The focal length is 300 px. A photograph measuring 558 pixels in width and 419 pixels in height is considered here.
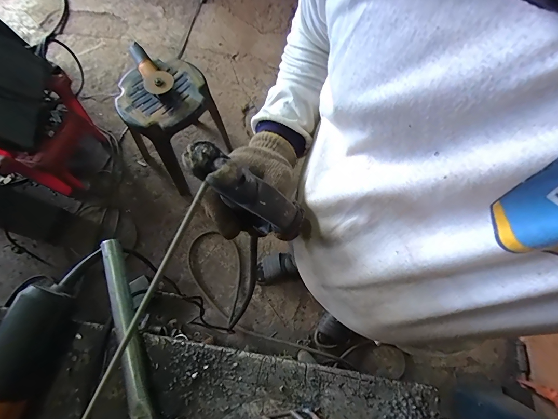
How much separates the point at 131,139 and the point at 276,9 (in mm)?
1145

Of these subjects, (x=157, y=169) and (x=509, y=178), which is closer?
(x=509, y=178)

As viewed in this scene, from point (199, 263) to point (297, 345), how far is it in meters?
0.51

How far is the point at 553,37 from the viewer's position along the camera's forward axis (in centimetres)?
12.9

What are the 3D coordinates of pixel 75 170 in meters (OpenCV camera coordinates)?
(-0.916, -0.176, 1.317)

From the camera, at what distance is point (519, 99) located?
0.15 meters

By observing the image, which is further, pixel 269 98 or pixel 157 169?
pixel 157 169

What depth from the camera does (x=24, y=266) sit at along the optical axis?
3.980 feet

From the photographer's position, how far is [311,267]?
0.34m

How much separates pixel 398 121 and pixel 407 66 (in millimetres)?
34

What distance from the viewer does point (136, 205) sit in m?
1.35

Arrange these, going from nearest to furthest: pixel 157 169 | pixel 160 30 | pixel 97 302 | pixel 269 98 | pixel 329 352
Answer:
pixel 269 98, pixel 97 302, pixel 329 352, pixel 157 169, pixel 160 30

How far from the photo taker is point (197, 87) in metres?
1.07

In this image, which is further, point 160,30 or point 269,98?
point 160,30

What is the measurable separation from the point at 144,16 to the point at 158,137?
1.05 m

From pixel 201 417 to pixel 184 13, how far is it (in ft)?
6.71

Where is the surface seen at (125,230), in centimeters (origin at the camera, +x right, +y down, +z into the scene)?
(-68.8, 9.4, 132.6)

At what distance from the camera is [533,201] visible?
0.523 feet

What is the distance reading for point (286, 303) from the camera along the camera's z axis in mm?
1227

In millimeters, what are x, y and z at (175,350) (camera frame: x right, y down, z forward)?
(-121, 165, 346)

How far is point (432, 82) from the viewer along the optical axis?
17.2 centimetres

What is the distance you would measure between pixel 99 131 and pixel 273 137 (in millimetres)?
1416

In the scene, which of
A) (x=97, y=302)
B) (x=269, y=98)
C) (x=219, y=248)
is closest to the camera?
(x=269, y=98)
